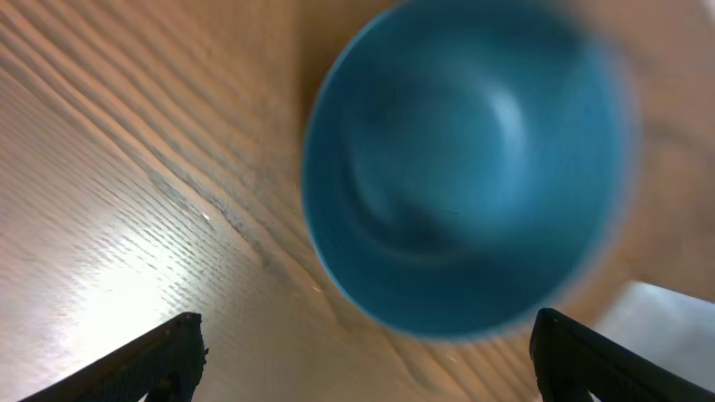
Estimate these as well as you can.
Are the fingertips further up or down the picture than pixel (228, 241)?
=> Down.
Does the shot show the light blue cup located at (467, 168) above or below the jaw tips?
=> Above.
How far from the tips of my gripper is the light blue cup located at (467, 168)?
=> 0.168 m.
